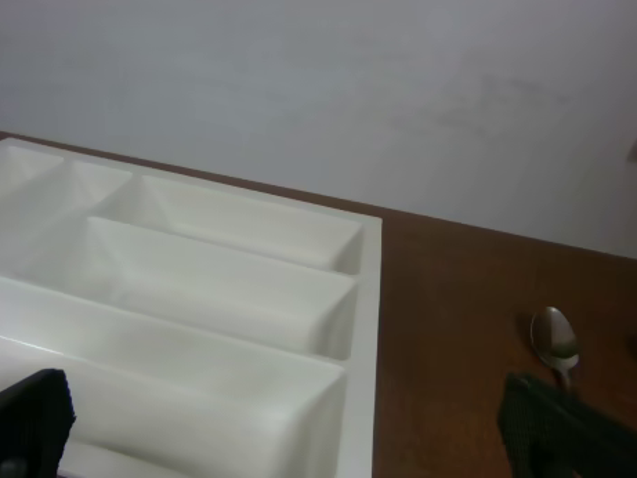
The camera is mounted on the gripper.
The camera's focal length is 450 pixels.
How far off are the gripper fingertips from the shiny metal spoon at 553,339 (inches)? Leave out the unit.
15.0
